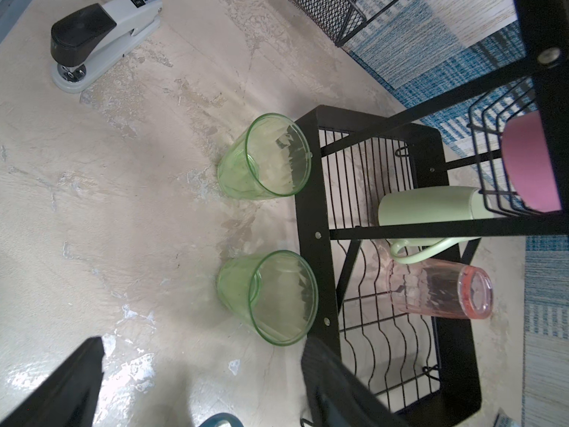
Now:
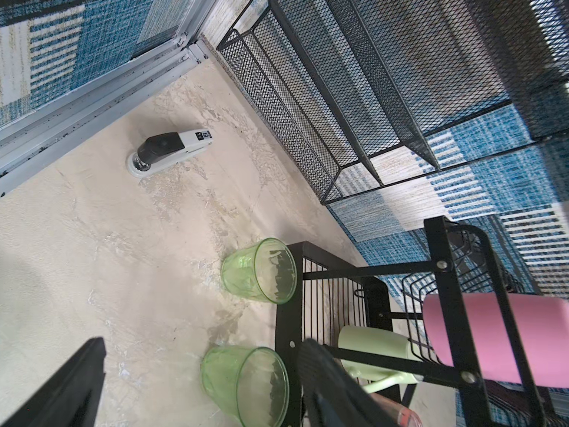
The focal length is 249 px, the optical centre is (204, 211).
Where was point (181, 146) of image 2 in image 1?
[111, 24]
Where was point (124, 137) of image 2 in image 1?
[38, 42]
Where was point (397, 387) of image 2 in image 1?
[456, 246]
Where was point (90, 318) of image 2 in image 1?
[72, 272]
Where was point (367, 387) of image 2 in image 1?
[418, 255]
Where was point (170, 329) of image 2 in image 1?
[171, 258]
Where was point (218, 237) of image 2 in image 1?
[206, 137]
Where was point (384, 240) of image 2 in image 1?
[434, 74]
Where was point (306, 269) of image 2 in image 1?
[326, 142]
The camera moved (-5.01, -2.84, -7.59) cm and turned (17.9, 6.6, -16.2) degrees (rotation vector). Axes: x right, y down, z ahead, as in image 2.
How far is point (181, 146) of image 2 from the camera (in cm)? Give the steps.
Match in image 1: (111, 24)
Lens distortion: small, but non-square pixels can throw off triangulation
Estimated depth ≈ 35.8 cm
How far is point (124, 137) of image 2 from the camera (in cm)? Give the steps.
Match in image 1: (38, 42)
Lens distortion: small, but non-square pixels can throw off triangulation
Estimated depth ≈ 37.3 cm
